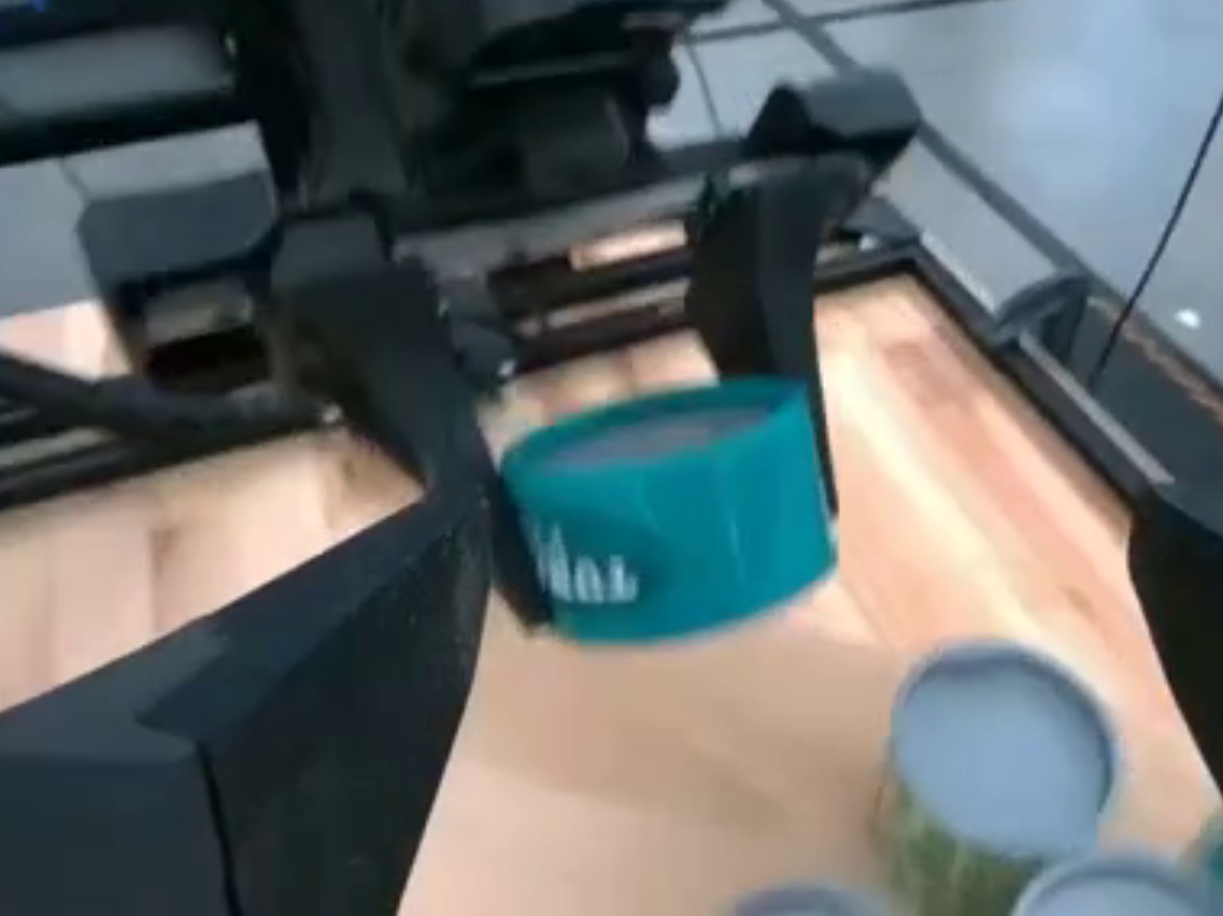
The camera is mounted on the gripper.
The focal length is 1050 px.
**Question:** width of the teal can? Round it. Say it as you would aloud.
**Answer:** Six centimetres

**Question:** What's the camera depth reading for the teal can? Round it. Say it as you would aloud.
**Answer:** Nineteen centimetres

